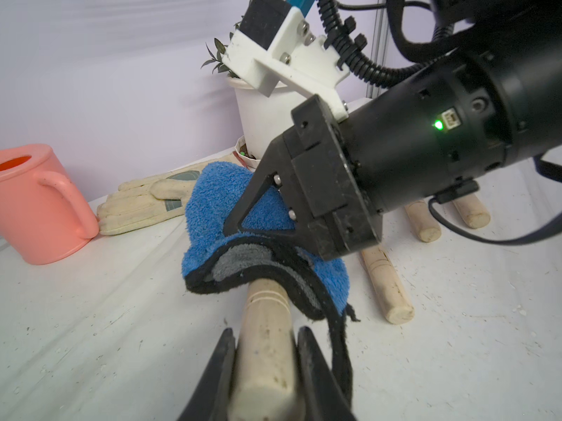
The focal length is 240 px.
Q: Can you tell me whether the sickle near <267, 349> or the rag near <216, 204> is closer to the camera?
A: I'd say the sickle.
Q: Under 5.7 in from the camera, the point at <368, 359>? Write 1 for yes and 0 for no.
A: 0
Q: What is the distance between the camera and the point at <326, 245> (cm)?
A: The camera is 11.1 cm from the point at <326, 245>.
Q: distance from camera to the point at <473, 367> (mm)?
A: It's roughly 188 mm from the lens.
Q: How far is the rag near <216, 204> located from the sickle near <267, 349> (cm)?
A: It's about 11.4 cm.
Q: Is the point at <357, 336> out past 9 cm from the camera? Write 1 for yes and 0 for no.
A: 1
